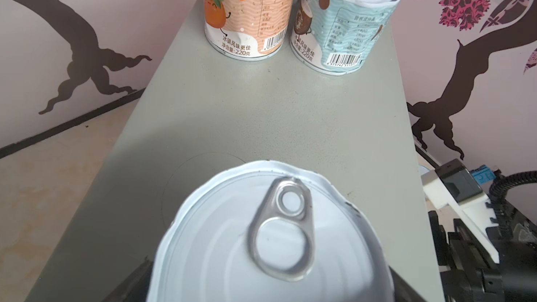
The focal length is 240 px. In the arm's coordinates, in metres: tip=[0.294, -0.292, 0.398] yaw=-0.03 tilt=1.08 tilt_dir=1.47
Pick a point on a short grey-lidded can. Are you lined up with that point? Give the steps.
Short grey-lidded can: at (271, 288)
Where the gripper would land, going straight down: (257, 277)
Offset right in the picture ≈ 0.002 m
Offset up in the picture ≈ -0.006 m
Picture right, in the arm's axes = (cos(yaw), sin(yaw)) = (cos(-0.03), sin(-0.03)) = (1.000, -0.030)
Picture up, in the arm's axes = (-sin(yaw), cos(yaw)) = (0.030, 1.000)
Move = offset right * picture right + offset up * picture up = 0.002 * (1.000, -0.030) + (-0.006) * (0.030, 1.000) = (0.002, -0.006) m
New position = tip + move = (0.294, -0.292) + (0.002, -0.006) = (0.296, -0.298) m
Distance to move = sqrt(0.002^2 + (-0.006)^2) = 0.006 m
Lined up (within 0.02 m)? 0.006 < 0.02, so yes
